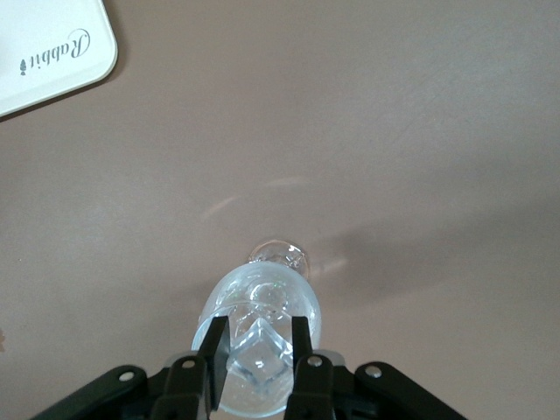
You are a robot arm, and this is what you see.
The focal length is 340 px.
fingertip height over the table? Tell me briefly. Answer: The drop is 0.205m.
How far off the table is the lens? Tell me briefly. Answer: It's 0.364m up.
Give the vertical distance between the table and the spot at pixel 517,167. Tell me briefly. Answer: Its height is 0.000m.
